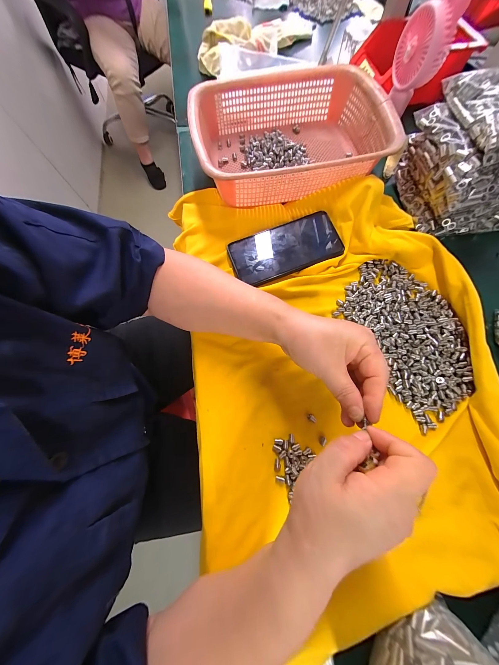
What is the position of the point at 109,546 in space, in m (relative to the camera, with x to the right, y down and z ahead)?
(-0.122, 0.186, 0.184)

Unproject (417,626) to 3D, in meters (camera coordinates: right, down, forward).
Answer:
(0.139, 0.244, 0.176)

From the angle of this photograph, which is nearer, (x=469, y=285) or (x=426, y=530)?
(x=426, y=530)

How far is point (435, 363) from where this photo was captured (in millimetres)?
268

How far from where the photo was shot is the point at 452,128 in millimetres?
267

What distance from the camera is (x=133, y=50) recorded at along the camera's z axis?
3.361ft

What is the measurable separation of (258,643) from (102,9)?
6.504 feet

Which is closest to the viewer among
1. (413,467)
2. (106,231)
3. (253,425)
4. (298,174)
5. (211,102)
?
(413,467)

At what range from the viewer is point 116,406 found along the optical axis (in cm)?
23.9

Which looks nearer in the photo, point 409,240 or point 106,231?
point 106,231

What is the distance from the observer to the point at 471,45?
0.358 m

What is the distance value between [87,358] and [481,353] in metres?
0.437

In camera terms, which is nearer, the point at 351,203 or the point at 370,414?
the point at 370,414

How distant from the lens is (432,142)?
0.293m

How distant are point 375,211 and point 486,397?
0.282 meters

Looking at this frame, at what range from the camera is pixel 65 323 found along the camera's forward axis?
0.167m

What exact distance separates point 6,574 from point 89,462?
0.077 metres

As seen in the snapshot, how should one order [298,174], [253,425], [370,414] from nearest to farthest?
[370,414]
[253,425]
[298,174]

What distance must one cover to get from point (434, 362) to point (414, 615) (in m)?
0.241

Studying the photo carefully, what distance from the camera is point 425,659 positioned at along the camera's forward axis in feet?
0.530

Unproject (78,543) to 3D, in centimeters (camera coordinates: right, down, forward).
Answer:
(-13.1, 16.1, 16.2)

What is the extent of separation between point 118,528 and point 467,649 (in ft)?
0.967

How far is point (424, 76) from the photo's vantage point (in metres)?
0.311
